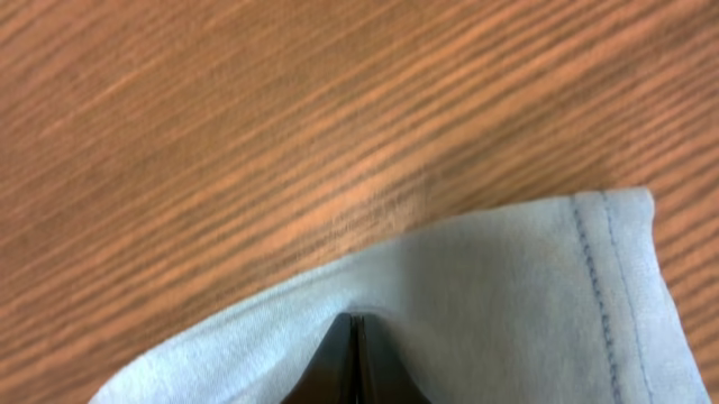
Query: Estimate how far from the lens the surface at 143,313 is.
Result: ~0.112 m
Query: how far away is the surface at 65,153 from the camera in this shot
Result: ~0.129 m
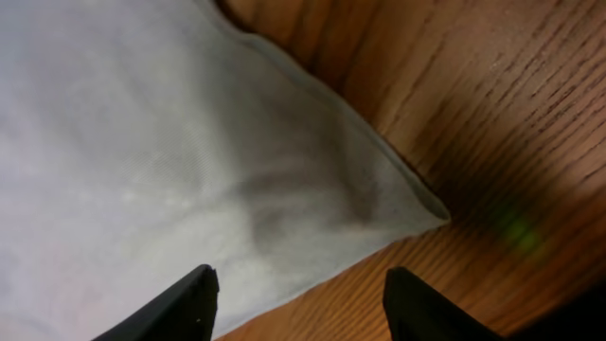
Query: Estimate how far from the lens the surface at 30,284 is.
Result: ~0.163 m
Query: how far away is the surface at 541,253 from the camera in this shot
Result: ~0.120 m
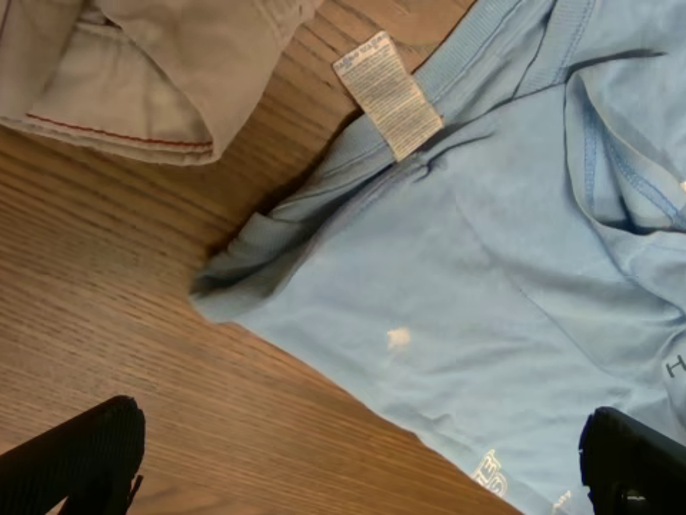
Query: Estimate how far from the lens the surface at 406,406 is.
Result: ~0.264 m
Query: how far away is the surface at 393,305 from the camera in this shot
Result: ~0.232 m
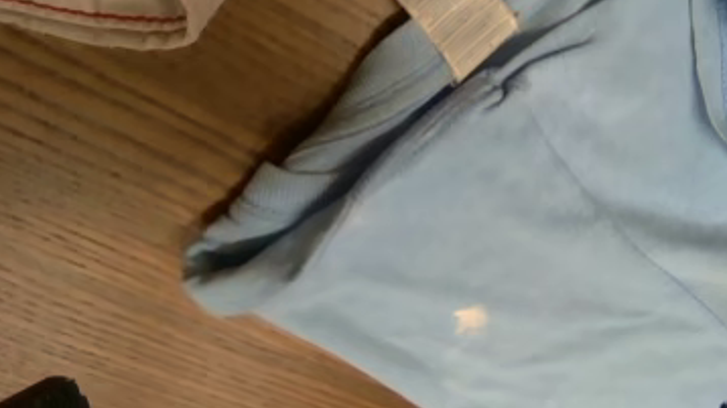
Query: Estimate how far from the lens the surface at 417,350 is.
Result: ~0.255 m
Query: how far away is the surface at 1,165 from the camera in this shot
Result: ~0.205 m
